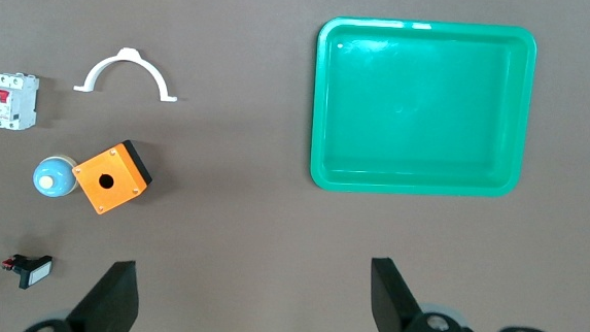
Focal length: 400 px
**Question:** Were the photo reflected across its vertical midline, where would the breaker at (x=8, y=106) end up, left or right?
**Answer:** Right

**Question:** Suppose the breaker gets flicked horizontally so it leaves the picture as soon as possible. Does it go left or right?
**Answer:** Left

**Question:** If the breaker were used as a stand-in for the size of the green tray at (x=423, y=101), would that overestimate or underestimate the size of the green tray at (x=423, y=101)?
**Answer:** Underestimate

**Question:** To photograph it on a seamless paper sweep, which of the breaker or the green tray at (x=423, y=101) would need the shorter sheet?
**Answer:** The breaker

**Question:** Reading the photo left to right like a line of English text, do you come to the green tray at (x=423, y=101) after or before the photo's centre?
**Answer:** After

